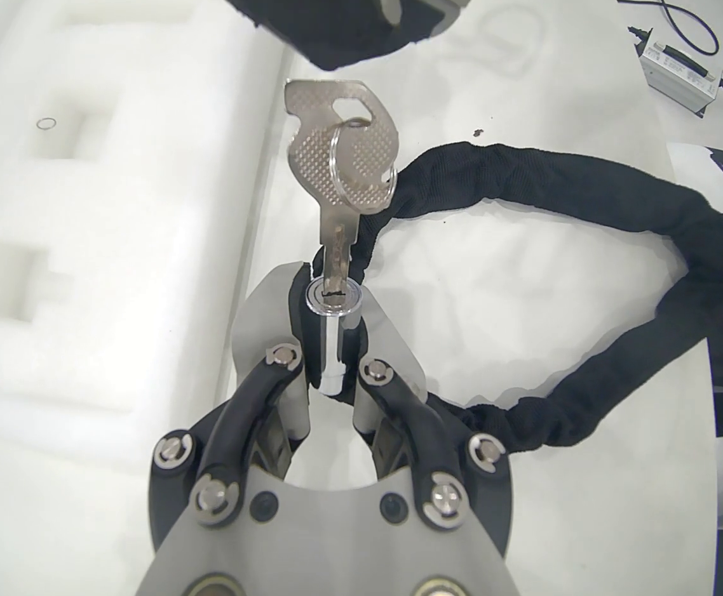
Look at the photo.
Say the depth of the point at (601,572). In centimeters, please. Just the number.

16

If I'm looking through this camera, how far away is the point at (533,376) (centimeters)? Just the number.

17

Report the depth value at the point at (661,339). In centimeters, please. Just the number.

16

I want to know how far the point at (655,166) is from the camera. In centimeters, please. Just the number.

20

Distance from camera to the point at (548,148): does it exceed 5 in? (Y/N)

Y

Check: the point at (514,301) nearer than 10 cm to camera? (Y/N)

N

